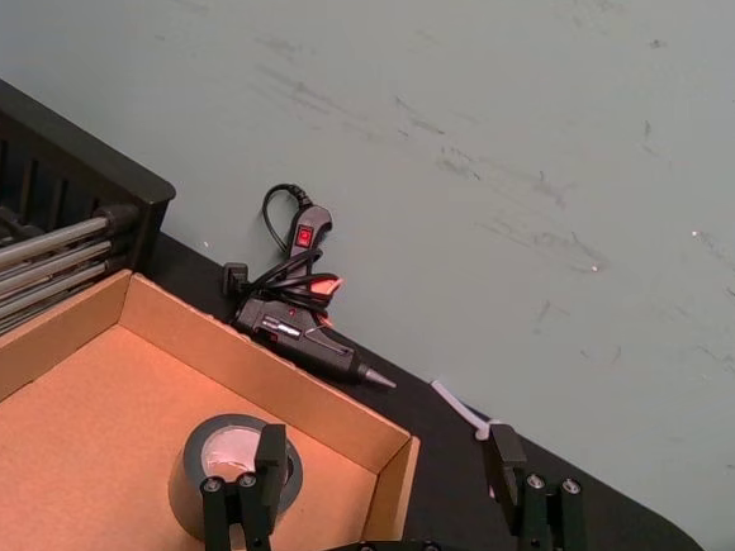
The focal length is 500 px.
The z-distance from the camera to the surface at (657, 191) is 31.1 cm.
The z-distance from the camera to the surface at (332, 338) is 35.5 cm.
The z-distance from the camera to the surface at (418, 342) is 39.2 cm.
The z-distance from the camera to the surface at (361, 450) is 29.9 cm.
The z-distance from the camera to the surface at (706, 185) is 30.4 cm.
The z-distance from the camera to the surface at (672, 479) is 38.3 cm.
